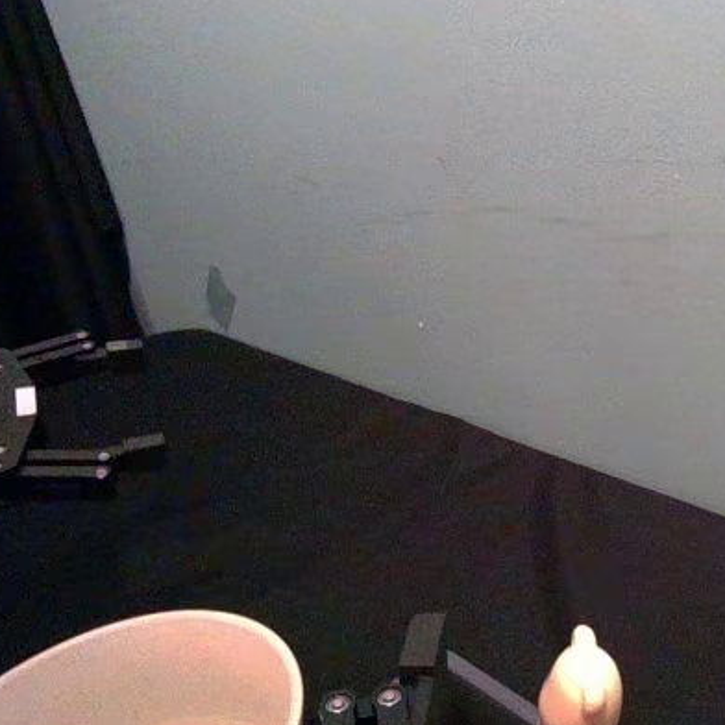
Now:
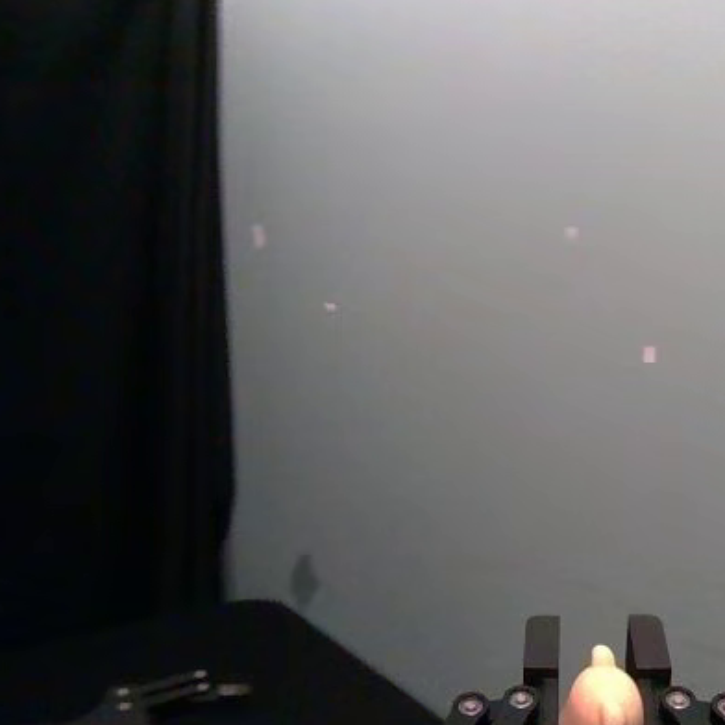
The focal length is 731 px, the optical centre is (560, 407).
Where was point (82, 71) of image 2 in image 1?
out of view
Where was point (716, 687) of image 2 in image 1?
[648, 277]
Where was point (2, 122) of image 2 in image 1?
out of view
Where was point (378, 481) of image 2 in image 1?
[263, 160]
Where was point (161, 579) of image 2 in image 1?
[70, 328]
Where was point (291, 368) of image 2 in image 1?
[134, 52]
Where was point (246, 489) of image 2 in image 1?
[132, 216]
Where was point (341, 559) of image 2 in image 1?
[248, 262]
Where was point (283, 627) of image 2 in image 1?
[208, 347]
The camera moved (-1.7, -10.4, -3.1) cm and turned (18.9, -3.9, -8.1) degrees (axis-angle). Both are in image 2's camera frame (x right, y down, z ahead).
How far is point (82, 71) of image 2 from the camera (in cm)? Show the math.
Match in image 1: out of view, so can't triangulate
Estimated depth ≈ 86.7 cm
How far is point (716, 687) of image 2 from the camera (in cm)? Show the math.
Match in image 1: (648, 277)
Lens distortion: small
Corrected for the turn = (648, 277) rotated by (-18.9, 3.9, 8.1) degrees = (700, 537)
Shift in y = 537 − 687 = -150 px
Pixels from centre = 537 − 407 = 130 px
Depth = (focal length × move down − pixels from centre × move ahead) / shift = (731 × (-10.4) − 130 × (-3.1)) / (-150) = (-7602.4 − (-403)) / (-150) = -7199.4 / (-150) = 48.0 cm
